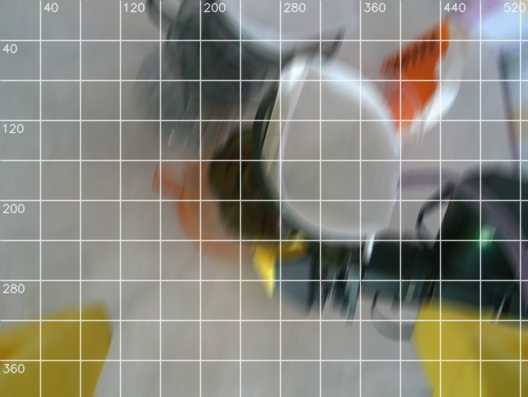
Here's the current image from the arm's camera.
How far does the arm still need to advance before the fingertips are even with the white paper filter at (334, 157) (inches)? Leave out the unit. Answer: 4.9
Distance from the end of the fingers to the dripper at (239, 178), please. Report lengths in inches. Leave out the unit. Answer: 6.0
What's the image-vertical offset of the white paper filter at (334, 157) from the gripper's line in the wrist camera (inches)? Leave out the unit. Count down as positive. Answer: -0.3
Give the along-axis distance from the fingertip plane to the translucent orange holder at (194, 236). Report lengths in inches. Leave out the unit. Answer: 7.7
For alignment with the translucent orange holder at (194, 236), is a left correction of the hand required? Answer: yes
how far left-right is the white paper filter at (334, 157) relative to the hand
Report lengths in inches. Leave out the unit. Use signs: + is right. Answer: 1.8
